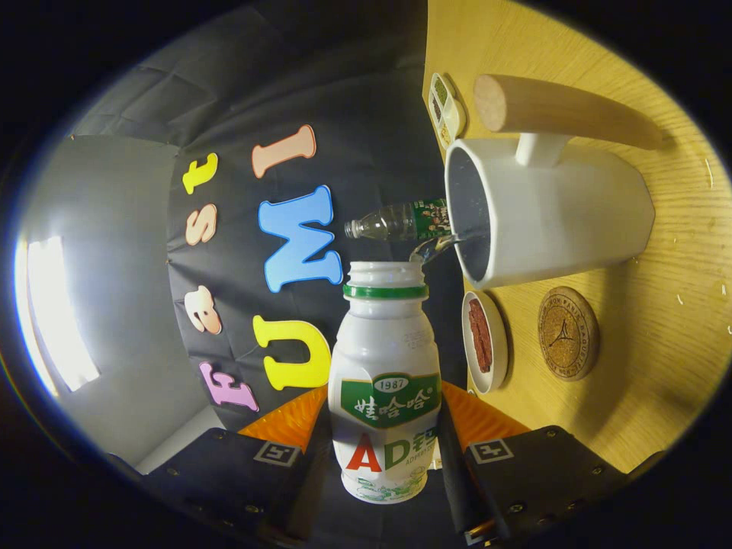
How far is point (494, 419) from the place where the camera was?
0.081m

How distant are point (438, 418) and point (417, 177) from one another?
0.732m

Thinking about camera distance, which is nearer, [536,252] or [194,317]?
[536,252]

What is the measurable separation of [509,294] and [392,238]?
7.67 inches

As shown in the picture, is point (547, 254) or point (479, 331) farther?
point (479, 331)

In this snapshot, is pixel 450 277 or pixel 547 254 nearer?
pixel 547 254

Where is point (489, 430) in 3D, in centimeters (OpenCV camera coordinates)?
(4.9, 7.3, 7.4)

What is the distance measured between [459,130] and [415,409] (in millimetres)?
430

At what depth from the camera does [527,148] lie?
64mm

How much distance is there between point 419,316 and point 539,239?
2.56 inches

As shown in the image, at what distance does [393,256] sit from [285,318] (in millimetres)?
430

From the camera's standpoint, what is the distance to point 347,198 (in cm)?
74.1

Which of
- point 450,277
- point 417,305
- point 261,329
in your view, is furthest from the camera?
point 261,329

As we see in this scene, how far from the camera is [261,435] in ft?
0.248

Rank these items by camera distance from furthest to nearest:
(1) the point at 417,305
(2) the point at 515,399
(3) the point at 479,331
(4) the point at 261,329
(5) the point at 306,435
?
(4) the point at 261,329 → (3) the point at 479,331 → (2) the point at 515,399 → (1) the point at 417,305 → (5) the point at 306,435

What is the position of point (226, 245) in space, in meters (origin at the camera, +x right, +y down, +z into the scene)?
(-0.537, -0.132, 0.847)

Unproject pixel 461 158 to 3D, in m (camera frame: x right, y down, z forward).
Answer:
(0.045, -0.066, 0.104)

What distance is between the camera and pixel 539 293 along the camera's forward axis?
0.739 feet

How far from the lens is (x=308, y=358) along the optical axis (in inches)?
31.54

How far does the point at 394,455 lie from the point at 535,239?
131 mm

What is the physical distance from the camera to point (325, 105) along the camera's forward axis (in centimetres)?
72.9

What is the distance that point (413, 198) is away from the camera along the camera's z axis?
27.49 inches

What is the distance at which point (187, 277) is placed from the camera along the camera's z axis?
910mm
